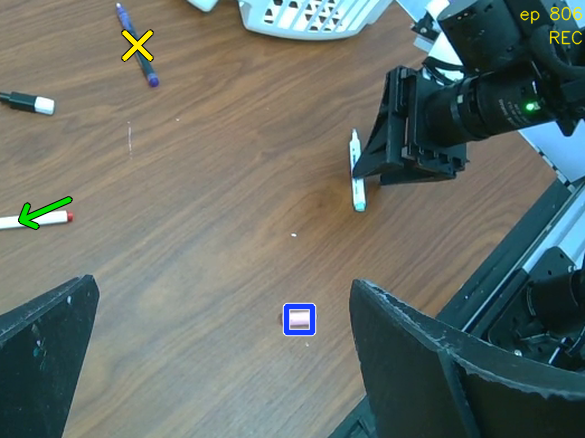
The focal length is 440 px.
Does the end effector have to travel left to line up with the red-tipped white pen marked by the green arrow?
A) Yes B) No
A) Yes
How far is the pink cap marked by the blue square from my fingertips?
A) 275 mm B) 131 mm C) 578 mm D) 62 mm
A) 275 mm
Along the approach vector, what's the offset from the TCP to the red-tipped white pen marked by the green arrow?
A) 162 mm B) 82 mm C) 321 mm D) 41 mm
A) 162 mm
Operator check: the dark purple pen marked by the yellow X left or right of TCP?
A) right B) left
B) left
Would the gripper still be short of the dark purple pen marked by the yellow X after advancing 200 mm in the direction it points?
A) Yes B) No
A) Yes
